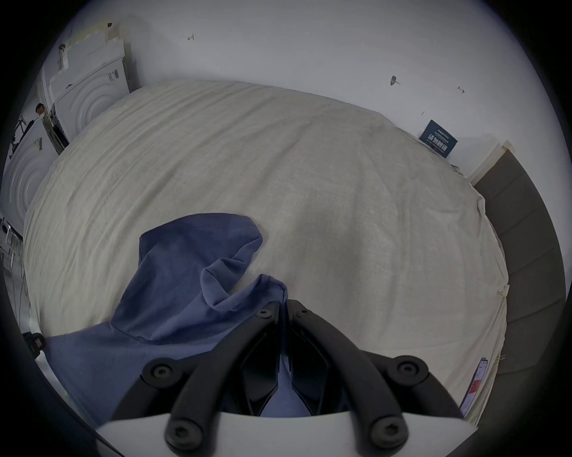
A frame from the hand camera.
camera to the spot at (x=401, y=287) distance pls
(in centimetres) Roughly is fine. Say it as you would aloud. nineteen centimetres
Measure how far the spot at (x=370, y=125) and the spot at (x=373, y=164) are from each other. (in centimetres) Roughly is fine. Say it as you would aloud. twenty-four centimetres
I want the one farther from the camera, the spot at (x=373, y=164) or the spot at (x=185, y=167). the spot at (x=373, y=164)
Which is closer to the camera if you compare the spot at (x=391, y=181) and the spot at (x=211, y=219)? the spot at (x=211, y=219)
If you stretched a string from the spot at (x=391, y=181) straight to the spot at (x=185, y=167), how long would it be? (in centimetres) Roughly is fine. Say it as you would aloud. thirty-nine centimetres
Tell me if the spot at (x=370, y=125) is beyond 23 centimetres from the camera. yep
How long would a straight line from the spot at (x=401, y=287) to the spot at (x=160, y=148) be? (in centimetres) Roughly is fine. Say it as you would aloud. forty-nine centimetres
